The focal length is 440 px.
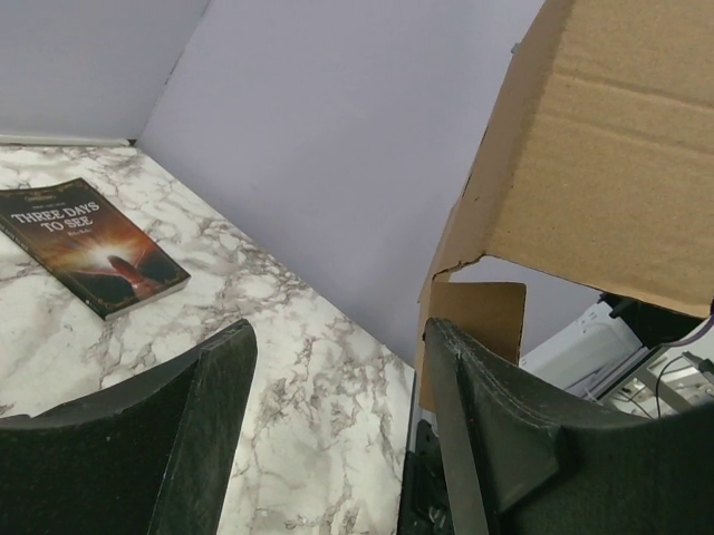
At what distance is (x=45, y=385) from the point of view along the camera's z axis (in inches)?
14.63

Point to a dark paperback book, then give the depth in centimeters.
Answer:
(89, 245), 52.7 centimeters

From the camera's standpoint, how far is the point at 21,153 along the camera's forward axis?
1.976 feet

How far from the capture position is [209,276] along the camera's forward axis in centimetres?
66.7

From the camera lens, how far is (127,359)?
448 millimetres

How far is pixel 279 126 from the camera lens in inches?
33.10

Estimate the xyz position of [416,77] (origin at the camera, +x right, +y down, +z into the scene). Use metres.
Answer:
(0.098, -0.348, 0.773)

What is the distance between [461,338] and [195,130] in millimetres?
888

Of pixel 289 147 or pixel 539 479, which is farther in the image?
pixel 289 147

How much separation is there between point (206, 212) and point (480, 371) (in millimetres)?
818

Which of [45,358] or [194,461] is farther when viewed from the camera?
[45,358]

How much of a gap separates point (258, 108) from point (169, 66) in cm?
18.7

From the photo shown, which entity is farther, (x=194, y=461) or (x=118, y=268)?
(x=118, y=268)

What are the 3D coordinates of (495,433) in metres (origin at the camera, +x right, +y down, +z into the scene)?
(0.024, 0.028, 0.077)

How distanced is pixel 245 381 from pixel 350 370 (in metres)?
0.601

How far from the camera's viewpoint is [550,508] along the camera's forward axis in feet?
0.199

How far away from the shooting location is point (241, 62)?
82.3cm

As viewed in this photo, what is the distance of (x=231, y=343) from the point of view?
12.1 cm

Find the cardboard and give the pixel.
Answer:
(591, 145)
